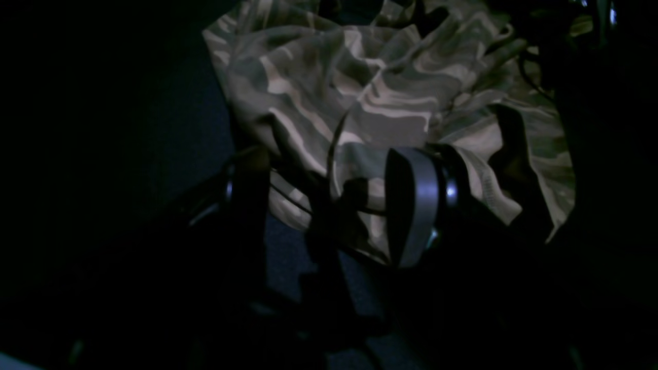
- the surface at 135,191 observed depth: 219 mm
